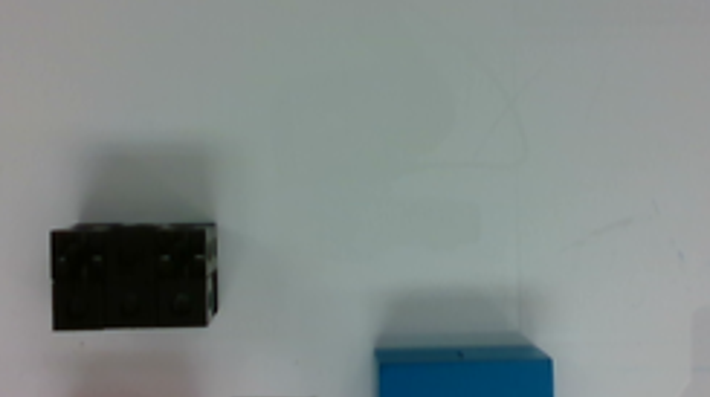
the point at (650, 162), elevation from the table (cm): 0.0
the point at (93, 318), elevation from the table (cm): 3.6
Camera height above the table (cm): 37.7
